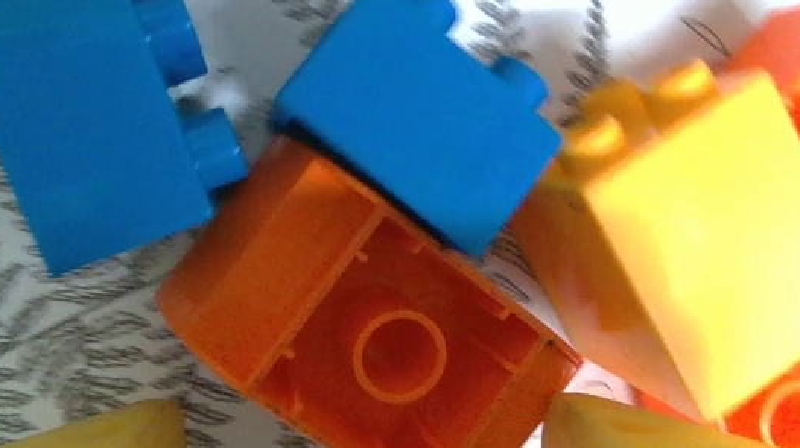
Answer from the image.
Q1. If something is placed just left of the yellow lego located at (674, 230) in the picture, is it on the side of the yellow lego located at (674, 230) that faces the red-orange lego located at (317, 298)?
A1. yes

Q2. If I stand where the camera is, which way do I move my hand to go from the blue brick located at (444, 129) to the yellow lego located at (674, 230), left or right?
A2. right

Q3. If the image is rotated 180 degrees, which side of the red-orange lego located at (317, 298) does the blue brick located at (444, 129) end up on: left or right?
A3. left

